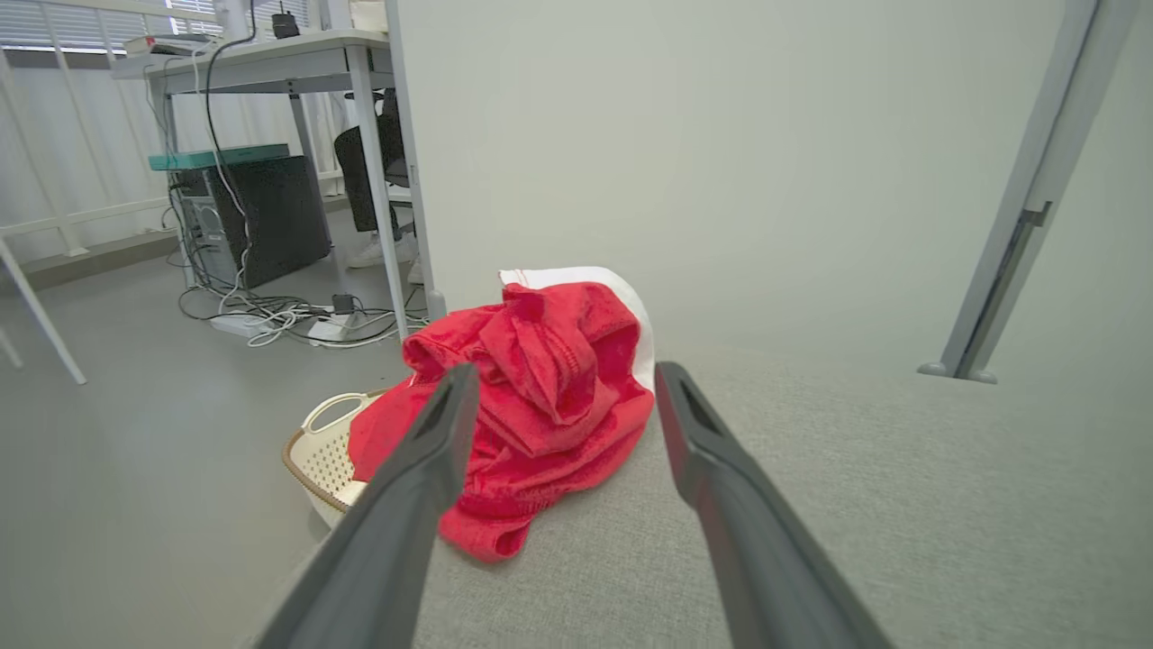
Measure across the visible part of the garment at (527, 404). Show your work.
True size ≈ 16.2 cm
Edge pixels: (417, 332), (619, 465)
Size in the image = √((619 - 417)² + (465 - 332)²) = 242 px
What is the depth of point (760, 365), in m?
0.45
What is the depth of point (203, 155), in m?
1.35
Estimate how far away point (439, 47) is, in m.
0.75
